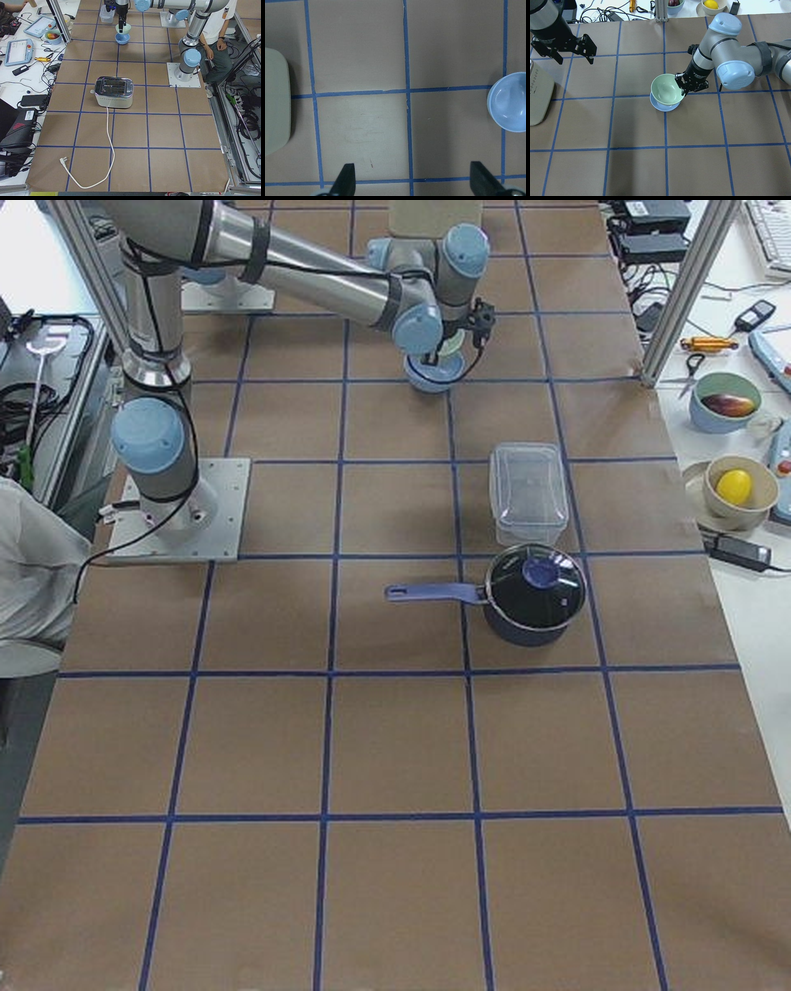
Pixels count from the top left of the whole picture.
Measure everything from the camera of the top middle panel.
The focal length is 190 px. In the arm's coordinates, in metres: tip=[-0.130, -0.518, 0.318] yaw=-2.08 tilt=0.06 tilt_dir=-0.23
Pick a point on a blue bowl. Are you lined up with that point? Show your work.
Blue bowl: pixel (509, 102)
Where the gripper would land: (404, 114)
Offset right in the image ≈ 0.262 m
Offset up in the image ≈ 0.026 m
Image right, in the arm's axes = (cos(yaw), sin(yaw)) = (cos(-2.08), sin(-2.08)) = (-0.487, -0.873)
Image up, in the arm's axes = (-sin(yaw), cos(yaw)) = (0.873, -0.487)
Move = offset right · image right + offset up · image up = 0.262 · (-0.487, -0.873) + 0.026 · (0.873, -0.487) = (-0.105, -0.241) m
Goal = tip + move = (-0.130, -0.518) + (-0.105, -0.241) = (-0.235, -0.759) m
Length of the move = √((-0.105)² + (-0.241)²) = 0.263 m
Lined up (within 0.02 m)? 0.263 ≥ 0.02, so no
